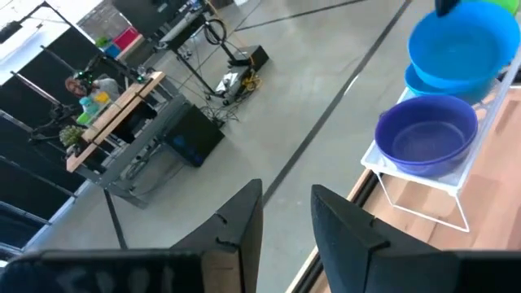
hand-frame displacement to the blue mini bowl located at (475, 94) (metres): right by 0.275, up by 0.005, forward by 0.261
